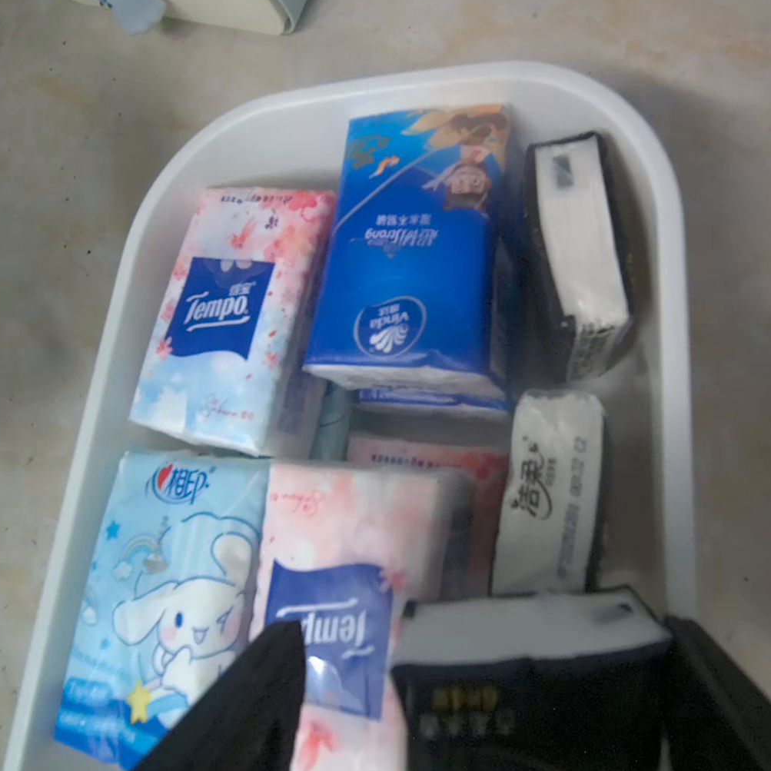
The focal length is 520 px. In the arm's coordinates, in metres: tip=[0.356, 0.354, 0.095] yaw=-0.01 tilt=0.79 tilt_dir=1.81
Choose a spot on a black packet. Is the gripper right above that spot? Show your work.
Black packet: pixel (526, 704)
Spot straight below the gripper: (462, 652)
Error right in the image ≈ 0.013 m
Error up in the image ≈ -0.004 m
Image right, in the arm's axes = (cos(yaw), sin(yaw)) = (cos(-0.01), sin(-0.01)) = (1.000, -0.010)
Image up, in the arm's axes = (-sin(yaw), cos(yaw)) = (0.010, 1.000)
Move = error right * image right + error up * image up = 0.013 * (1.000, -0.010) + (-0.004) * (0.010, 1.000) = (0.013, -0.004) m
Goal = tip + move = (0.356, 0.354) + (0.013, -0.004) = (0.369, 0.350) m
Length of the move = sqrt(0.013^2 + (-0.004)^2) = 0.014 m
Lined up (within 0.02 m)? 0.014 < 0.02, so yes
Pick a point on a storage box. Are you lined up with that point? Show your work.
Storage box: pixel (675, 384)
Spot straight below the gripper: (462, 652)
Error right in the image ≈ 0.044 m
Error up in the image ≈ 0.047 m
Image right, in the arm's axes = (cos(yaw), sin(yaw)) = (cos(-0.01), sin(-0.01)) = (1.000, -0.010)
Image up, in the arm's axes = (-sin(yaw), cos(yaw)) = (0.010, 1.000)
Move = error right * image right + error up * image up = 0.044 * (1.000, -0.010) + 0.047 * (0.010, 1.000) = (0.044, 0.047) m
Goal = tip + move = (0.356, 0.354) + (0.044, 0.047) = (0.400, 0.401) m
Length of the move = sqrt(0.044^2 + 0.047^2) = 0.064 m
Lined up (within 0.02 m)? 0.064 >= 0.02, so no
